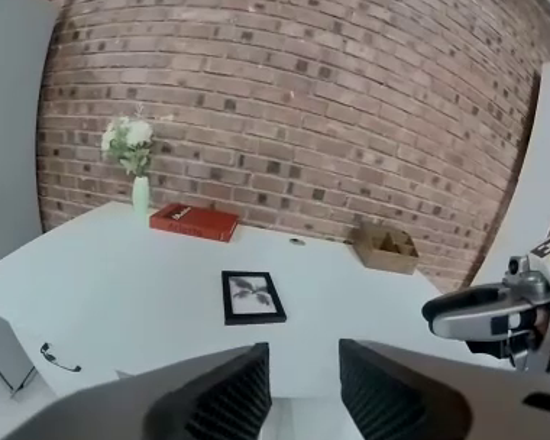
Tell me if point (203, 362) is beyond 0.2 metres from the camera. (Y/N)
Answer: N
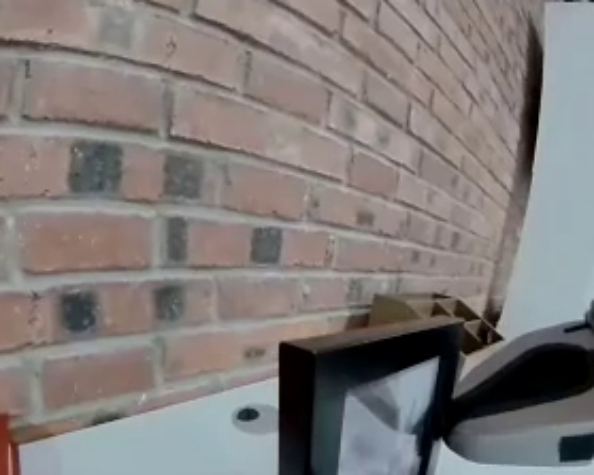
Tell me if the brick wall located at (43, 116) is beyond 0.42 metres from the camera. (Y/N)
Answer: N
